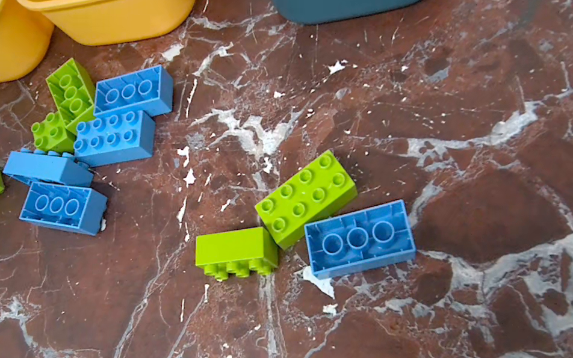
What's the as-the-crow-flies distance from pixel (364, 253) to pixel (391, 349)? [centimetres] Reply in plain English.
Estimated: 5.8 cm.
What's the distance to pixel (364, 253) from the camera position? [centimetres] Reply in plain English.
Depth: 25.4 cm.
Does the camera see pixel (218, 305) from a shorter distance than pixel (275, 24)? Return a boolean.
True
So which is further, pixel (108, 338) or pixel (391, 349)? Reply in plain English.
Pixel (108, 338).
